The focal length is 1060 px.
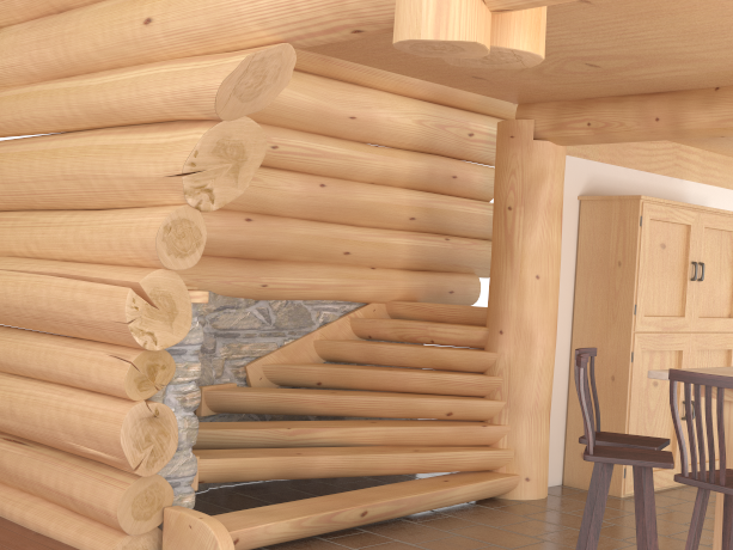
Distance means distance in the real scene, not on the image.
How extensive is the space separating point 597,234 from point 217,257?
121 inches

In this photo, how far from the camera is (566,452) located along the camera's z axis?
8721mm

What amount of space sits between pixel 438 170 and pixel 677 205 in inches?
81.0

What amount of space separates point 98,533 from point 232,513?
77 centimetres

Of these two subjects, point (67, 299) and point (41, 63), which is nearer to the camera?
point (67, 299)

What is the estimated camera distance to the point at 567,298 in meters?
8.69

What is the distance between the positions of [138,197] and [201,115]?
2.50 feet

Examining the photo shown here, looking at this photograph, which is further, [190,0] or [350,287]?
[350,287]

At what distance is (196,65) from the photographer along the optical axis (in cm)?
554

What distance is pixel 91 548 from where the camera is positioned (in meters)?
5.98

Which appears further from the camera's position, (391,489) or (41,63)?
(391,489)

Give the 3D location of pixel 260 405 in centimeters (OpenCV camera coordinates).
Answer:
(-77, 96, 773)

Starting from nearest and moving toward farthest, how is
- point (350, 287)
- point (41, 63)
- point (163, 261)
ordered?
point (163, 261), point (41, 63), point (350, 287)

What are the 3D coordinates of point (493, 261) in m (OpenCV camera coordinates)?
(0.99, -0.11, 8.29)

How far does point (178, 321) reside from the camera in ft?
19.8

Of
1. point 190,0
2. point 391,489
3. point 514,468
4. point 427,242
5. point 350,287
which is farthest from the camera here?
point 427,242

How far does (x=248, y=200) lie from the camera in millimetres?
7878

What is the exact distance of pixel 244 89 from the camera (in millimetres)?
5402

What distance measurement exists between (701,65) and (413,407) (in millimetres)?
3210

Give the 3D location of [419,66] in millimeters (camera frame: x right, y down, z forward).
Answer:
(347, -1363, 6993)

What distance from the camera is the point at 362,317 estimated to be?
29.1ft

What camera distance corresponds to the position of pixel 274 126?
8.13 m

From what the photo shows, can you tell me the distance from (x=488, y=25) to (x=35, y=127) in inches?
146
